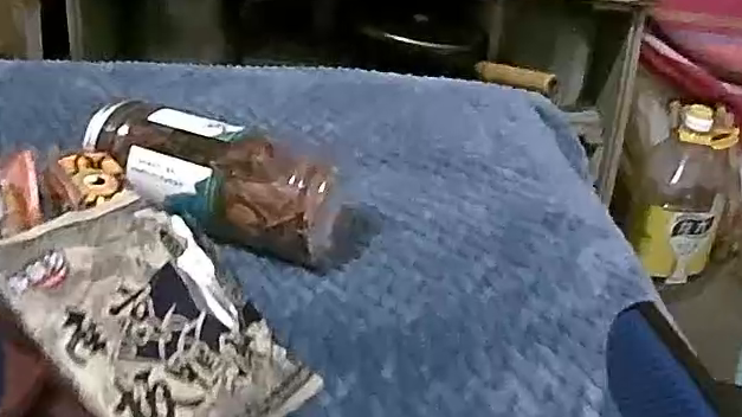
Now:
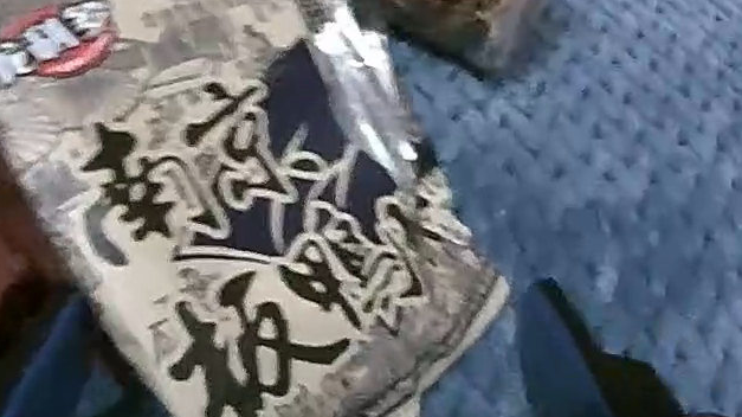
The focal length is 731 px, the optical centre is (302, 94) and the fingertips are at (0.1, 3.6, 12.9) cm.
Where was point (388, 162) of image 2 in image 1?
[225, 318]
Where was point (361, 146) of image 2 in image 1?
[208, 311]
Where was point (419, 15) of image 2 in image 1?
[266, 238]
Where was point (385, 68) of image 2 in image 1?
[219, 271]
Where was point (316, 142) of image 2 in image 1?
[182, 311]
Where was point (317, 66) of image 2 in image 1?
[179, 275]
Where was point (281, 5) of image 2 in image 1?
[155, 246]
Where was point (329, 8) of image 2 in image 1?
[183, 245]
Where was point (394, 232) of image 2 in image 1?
[229, 350]
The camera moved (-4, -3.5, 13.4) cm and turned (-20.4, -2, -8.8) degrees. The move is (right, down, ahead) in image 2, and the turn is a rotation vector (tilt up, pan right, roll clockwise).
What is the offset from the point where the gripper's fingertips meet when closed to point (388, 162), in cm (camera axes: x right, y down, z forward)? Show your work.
In image 1: (225, 318)
Lens distortion: small
Without the rotation = (225, 318) rotated by (20.4, 2, 8.8) degrees = (241, 40)
Shift in x = 241 - 388 = -147 px
Pixels from centre = 241 - 302 = -61 px
Depth = (focal length * move right - pixels from centre * move ahead) / shift = (731 * (-4) - (-61) * 13.4) / (-147) = (-2924 - (-817.4)) / (-147) = -2106.6 / (-147) = 14.3 cm
Right of the camera = (x - centre x) * depth / focal length = (388 - 302) * 14.3 / 731 = 1.7 cm
Down from the camera = (y - centre y) * depth / focal length = (162 - 94) * 14.3 / 731 = 1.3 cm
Offset = (right, down, depth) - fingertips = (1.7, 1.3, 14.3) - (0.1, 3.6, 12.9) = (1.6, -2.3, 1.4) cm
Between the fingers? no
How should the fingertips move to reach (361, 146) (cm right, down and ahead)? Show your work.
In image 1: (208, 311)
Lens distortion: small
Without the rotation = (208, 311) rotated by (20.4, 2, 8.8) degrees = (226, 31)
Shift in x = 226 - 361 = -135 px
Pixels from centre = 226 - 302 = -76 px
Depth = (focal length * move right - pixels from centre * move ahead) / shift = (731 * (-4) - (-76) * 13.4) / (-135) = (-2924 - (-1018.4)) / (-135) = -1905.6 / (-135) = 14.1 cm
Right of the camera = (x - centre x) * depth / focal length = (361 - 302) * 14.1 / 731 = 1.1 cm
Down from the camera = (y - centre y) * depth / focal length = (146 - 94) * 14.1 / 731 = 1.0 cm
Offset = (right, down, depth) - fingertips = (1.1, 1.0, 14.1) - (0.1, 3.6, 12.9) = (1.0, -2.6, 1.2) cm
Between the fingers? no
